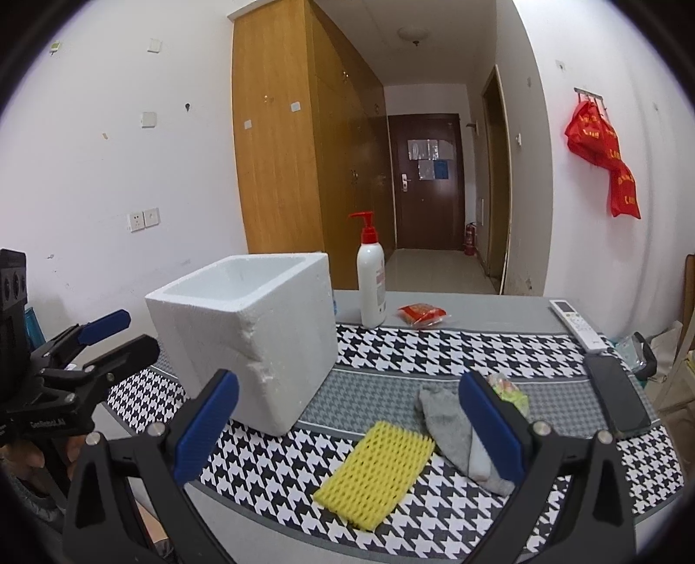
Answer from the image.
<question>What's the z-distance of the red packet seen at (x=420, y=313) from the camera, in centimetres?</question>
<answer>45.5</answer>
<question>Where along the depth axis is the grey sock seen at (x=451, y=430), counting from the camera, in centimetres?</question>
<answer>23.9</answer>
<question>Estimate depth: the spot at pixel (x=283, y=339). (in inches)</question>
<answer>9.9</answer>
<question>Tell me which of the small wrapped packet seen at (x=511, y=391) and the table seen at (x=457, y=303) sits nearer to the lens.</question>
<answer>small wrapped packet</answer>
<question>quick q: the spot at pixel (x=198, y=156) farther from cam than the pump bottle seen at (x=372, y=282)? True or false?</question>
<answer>true</answer>
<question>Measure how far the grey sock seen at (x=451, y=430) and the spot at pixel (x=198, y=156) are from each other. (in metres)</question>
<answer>1.661</answer>
